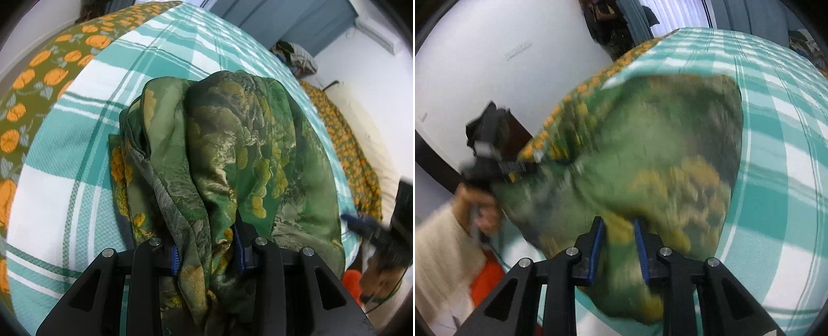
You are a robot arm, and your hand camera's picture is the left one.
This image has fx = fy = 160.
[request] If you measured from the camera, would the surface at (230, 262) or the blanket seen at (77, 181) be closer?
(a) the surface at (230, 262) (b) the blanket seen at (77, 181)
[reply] (a) the surface at (230, 262)
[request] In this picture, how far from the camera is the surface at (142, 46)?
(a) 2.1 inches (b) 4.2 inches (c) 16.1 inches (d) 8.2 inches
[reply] (d) 8.2 inches
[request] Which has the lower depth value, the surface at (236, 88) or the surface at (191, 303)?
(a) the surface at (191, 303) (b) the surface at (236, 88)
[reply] (a) the surface at (191, 303)
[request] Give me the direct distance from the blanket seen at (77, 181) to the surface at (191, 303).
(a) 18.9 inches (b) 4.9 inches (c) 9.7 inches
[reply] (b) 4.9 inches
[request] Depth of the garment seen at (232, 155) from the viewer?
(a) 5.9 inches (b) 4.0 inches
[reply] (b) 4.0 inches
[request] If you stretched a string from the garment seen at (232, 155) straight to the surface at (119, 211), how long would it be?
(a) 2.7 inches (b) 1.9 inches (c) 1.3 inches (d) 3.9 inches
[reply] (d) 3.9 inches
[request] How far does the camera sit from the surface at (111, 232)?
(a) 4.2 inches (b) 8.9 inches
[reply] (a) 4.2 inches
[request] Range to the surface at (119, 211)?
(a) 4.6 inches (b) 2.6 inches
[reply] (a) 4.6 inches
